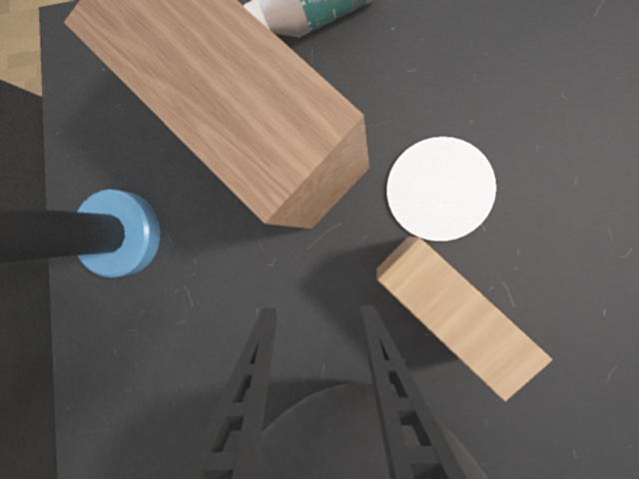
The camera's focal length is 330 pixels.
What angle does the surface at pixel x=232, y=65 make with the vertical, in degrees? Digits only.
90
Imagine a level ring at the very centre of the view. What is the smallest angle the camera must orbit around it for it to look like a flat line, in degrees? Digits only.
80
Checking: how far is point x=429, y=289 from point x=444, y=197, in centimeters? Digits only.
11
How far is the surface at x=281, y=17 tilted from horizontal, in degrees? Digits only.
59
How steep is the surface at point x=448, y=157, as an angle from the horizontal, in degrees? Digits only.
0
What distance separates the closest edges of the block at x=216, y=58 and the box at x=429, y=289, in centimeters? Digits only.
7
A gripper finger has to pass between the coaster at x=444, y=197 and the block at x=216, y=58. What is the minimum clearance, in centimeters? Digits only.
2
